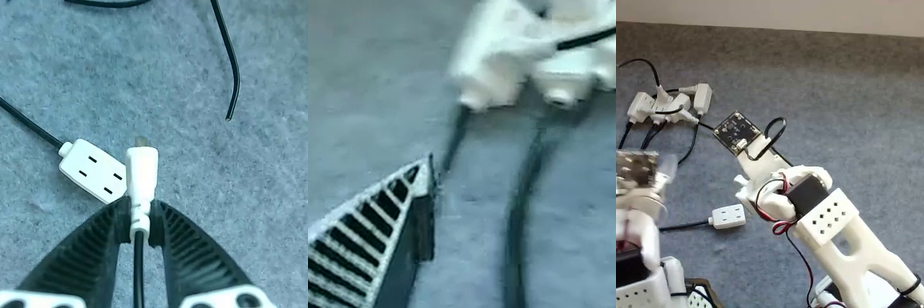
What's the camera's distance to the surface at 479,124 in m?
The camera is 0.309 meters from the surface at 479,124.
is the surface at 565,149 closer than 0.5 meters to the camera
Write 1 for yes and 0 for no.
1
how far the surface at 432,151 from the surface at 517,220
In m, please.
~0.062 meters
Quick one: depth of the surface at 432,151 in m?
Approximately 0.311 meters.
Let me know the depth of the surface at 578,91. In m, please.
0.282 meters.
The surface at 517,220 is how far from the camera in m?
Around 0.270 meters.
